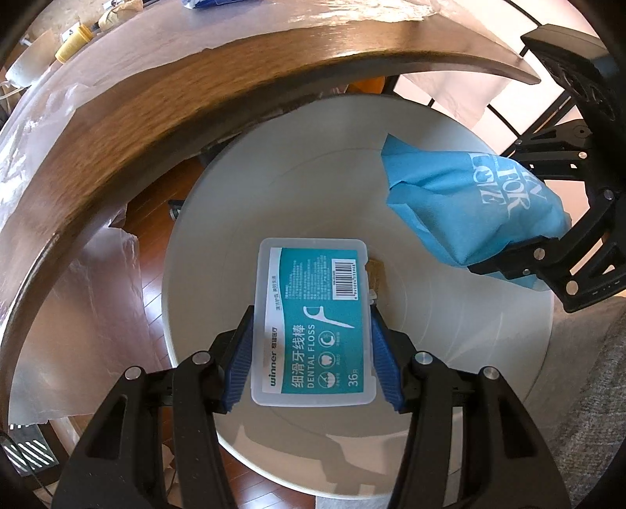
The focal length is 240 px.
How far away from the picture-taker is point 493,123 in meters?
0.672

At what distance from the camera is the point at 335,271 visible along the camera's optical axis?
4.38 inches

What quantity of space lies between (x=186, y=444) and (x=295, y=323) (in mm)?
66

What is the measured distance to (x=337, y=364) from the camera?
0.295 ft

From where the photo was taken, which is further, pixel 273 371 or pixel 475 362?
pixel 475 362

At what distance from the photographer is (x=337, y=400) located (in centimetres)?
8.0

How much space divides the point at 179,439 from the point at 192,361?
0.102 ft

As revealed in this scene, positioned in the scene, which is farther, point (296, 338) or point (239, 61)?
point (296, 338)

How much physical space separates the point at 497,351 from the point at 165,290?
0.763 feet

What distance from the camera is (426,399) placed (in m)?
0.052

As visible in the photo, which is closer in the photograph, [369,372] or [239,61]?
[239,61]

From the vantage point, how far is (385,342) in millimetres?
85

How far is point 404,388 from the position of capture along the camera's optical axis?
2.41 inches

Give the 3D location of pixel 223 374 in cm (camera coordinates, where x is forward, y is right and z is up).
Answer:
(6.8, -2.8, -3.8)

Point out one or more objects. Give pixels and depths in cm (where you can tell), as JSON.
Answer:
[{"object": "table", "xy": [164, 118], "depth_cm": 4.9}, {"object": "floss box", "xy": [313, 321], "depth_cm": 9.9}, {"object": "open white bin", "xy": [219, 219]}]

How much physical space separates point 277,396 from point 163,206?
44.22 inches

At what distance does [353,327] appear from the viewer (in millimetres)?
99

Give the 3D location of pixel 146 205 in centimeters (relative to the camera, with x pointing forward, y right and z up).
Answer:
(93.3, -78.0, 24.6)
